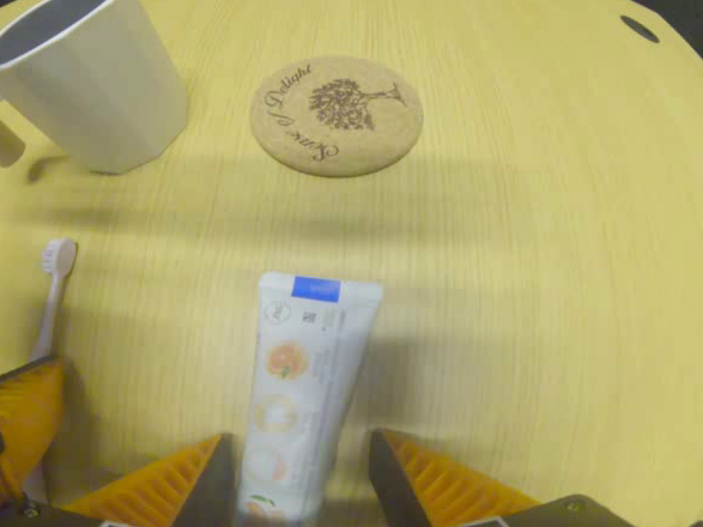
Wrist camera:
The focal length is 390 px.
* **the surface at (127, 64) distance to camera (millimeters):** 111
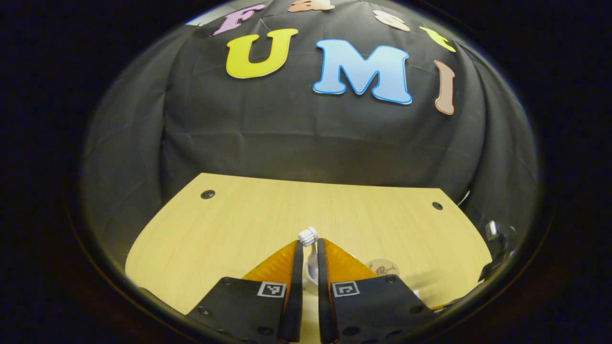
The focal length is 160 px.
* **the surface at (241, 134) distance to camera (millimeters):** 601
